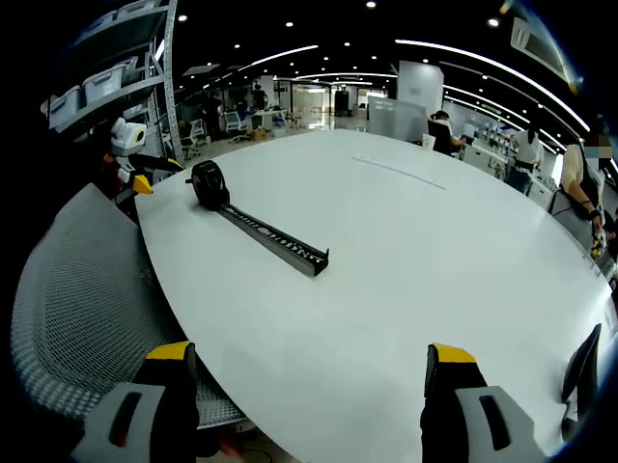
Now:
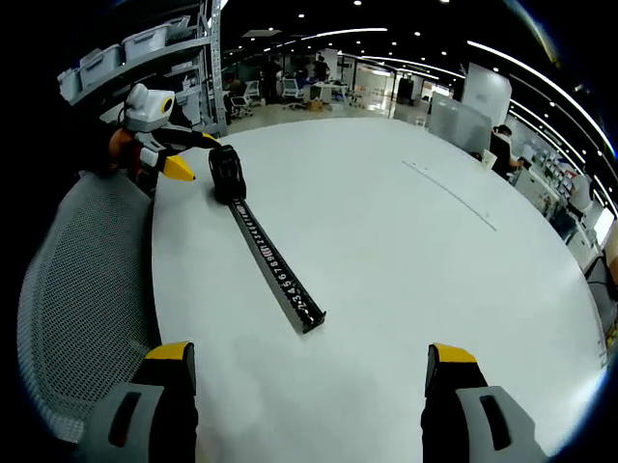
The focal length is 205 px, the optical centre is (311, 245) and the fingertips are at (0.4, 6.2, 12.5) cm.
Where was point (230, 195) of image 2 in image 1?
[216, 202]
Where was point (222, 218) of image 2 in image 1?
[213, 220]
